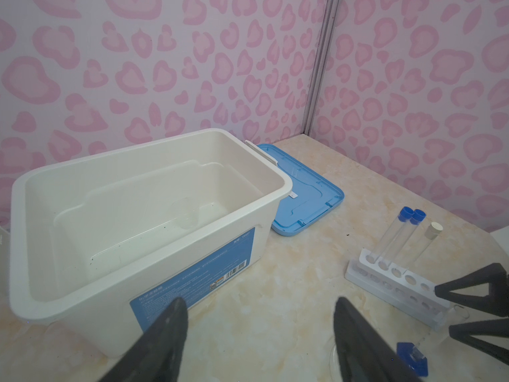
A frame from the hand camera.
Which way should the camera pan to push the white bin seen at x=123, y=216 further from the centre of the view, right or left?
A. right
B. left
A.
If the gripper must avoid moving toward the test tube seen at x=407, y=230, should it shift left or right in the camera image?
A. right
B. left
B.
